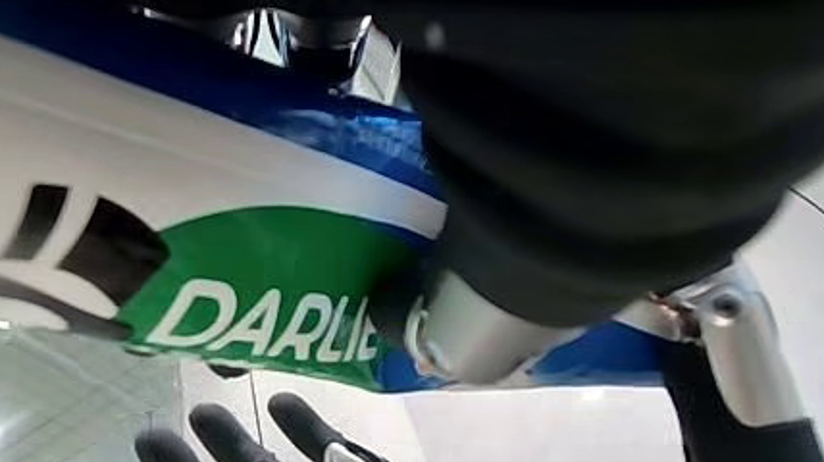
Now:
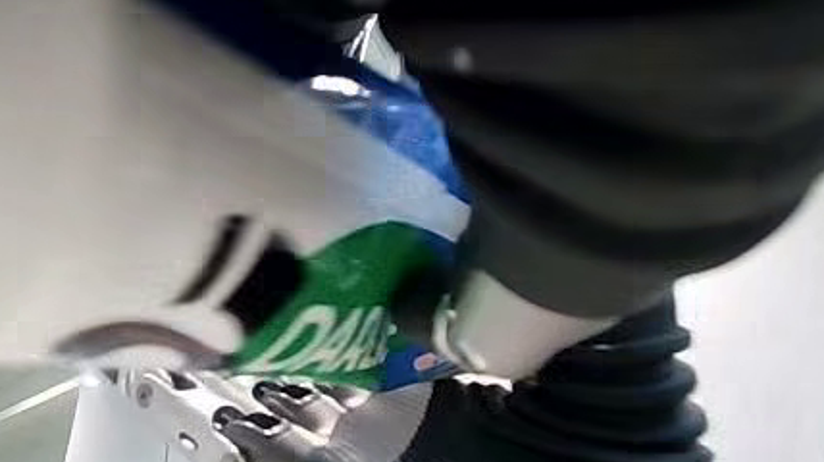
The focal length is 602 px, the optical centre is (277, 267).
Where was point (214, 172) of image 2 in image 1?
moved
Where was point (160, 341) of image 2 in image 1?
moved
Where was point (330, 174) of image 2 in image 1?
moved
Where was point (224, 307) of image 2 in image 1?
moved
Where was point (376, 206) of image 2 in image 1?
moved
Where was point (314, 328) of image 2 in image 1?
moved
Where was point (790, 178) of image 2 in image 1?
on the gripper
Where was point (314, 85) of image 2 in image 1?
moved
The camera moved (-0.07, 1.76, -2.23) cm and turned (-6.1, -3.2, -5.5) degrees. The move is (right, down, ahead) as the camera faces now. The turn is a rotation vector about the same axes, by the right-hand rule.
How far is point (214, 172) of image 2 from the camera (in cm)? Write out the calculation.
Match in image 1: it moved, so can't triangulate
Estimated depth ≈ 7.3 cm
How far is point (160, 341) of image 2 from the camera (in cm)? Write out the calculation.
Match in image 1: it moved, so can't triangulate
Estimated depth ≈ 8.4 cm
